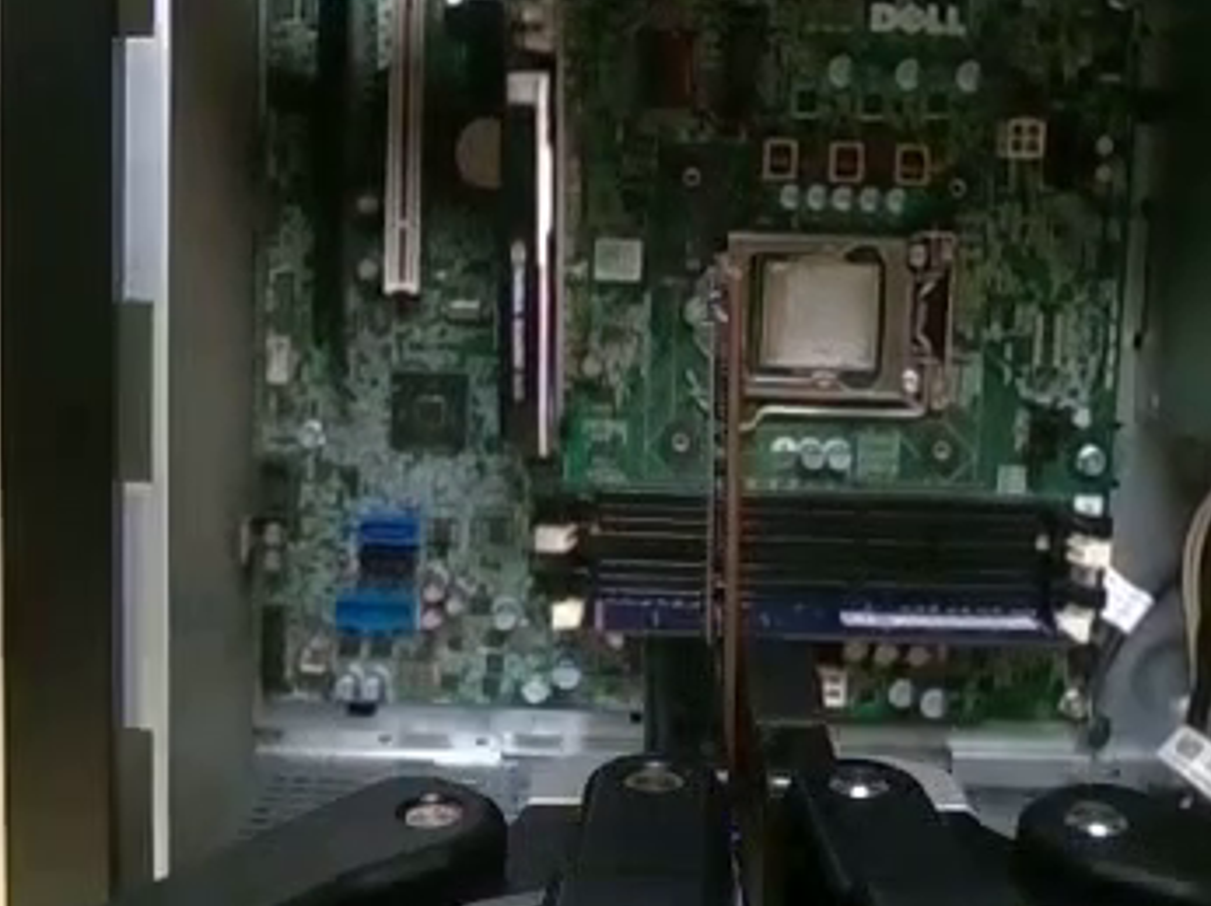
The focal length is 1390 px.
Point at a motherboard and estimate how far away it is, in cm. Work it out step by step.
Position in the image: (862, 145)
Opposite edges: (259, 275), (1120, 296)
Span in the image = √((1120 - 259)² + (296 - 275)²) = 861 px
Physical span ≈ 24.5 cm
Distance = focal length · physical span / span in the image = 1390 · 24.5 / 861 = 39.6 cm
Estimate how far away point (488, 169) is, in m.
0.383
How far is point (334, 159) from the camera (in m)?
0.384
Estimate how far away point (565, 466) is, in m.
0.399
